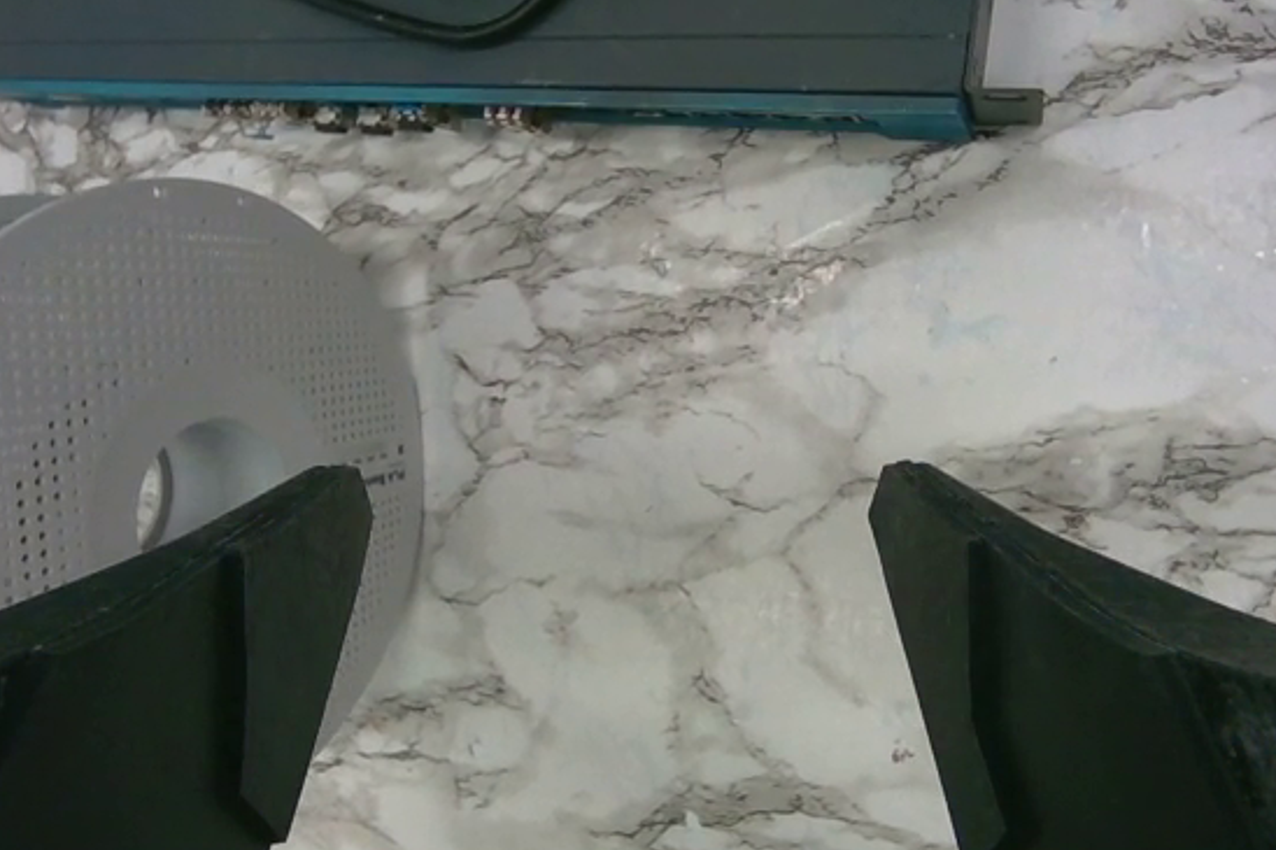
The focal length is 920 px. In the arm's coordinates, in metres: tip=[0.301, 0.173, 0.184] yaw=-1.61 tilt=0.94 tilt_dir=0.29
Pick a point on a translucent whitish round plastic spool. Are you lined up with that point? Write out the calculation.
Translucent whitish round plastic spool: at (171, 327)
Going straight down, the gripper lands at: (844, 427)
Error right in the picture ≈ -0.169 m
Error up in the picture ≈ 0.032 m
Picture right, in the arm's axes = (cos(yaw), sin(yaw)) = (cos(-1.61), sin(-1.61)) = (-0.039, -0.999)
Picture up, in the arm's axes = (-sin(yaw), cos(yaw)) = (0.999, -0.039)
Move = error right × picture right + error up × picture up = -0.169 × (-0.039, -0.999) + 0.032 × (0.999, -0.039) = (0.039, 0.168) m
New position = tip + move = (0.301, 0.173) + (0.039, 0.168) = (0.340, 0.341) m
Distance to move = √(0.039² + 0.168²) = 0.172 m
Lined up (within 0.02 m)? 0.172 ≥ 0.02, so no
